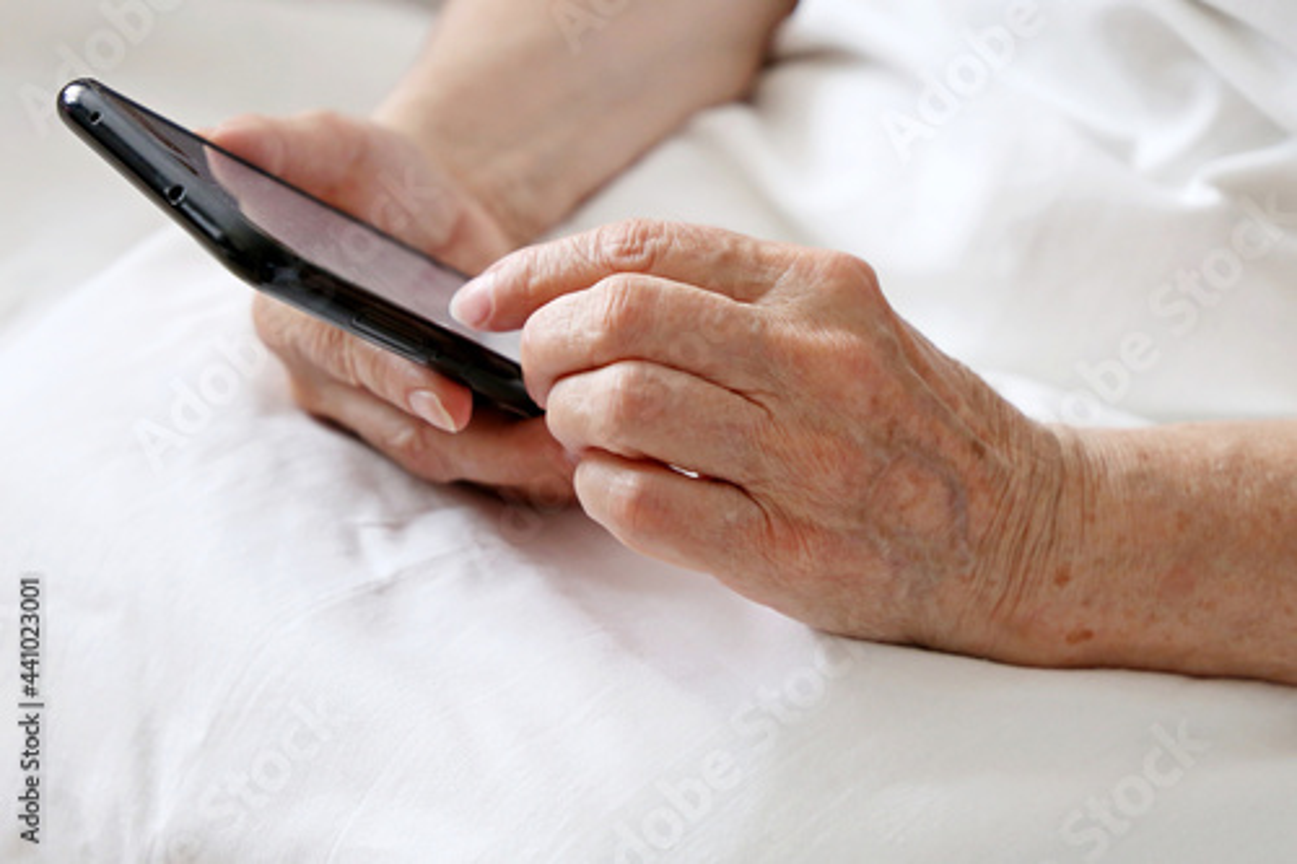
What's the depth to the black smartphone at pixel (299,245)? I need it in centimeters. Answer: 48.7
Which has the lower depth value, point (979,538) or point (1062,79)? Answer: point (979,538)
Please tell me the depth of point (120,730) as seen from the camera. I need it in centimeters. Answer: 47.8
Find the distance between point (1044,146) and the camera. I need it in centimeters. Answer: 54.5
